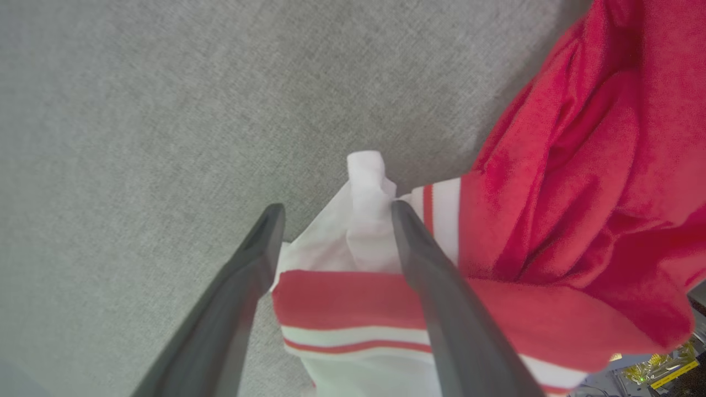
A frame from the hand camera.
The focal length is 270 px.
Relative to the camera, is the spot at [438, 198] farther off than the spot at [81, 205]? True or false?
false

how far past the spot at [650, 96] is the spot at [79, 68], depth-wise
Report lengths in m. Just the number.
0.050

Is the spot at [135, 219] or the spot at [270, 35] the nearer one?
spot at [270, 35]

